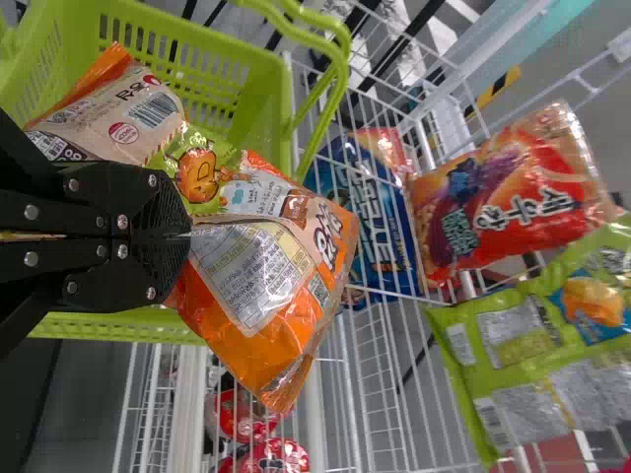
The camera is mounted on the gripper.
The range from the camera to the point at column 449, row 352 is 40 centimetres.
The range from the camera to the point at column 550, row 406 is 33 centimetres.
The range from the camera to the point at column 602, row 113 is 152 centimetres.
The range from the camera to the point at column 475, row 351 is 37 centimetres.
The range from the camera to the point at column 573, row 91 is 163 centimetres.
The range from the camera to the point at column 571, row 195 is 37 centimetres.
